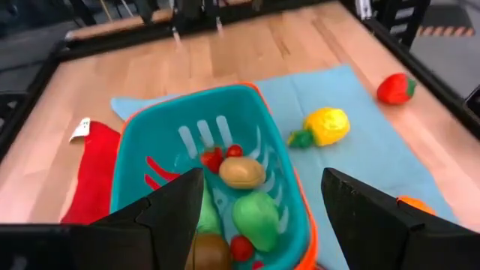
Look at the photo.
The way the produce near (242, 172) must go, vertically in the frame, to land at the small teal plastic basket near (219, 116) is up.
The sideways direction that takes the gripper toward the small teal plastic basket near (219, 116) is left.
To avoid the produce, the gripper should sidestep right.
the on-screen vertical direction for getting the small teal plastic basket near (219, 116) to the round green toy fruit near (256, 211) is down
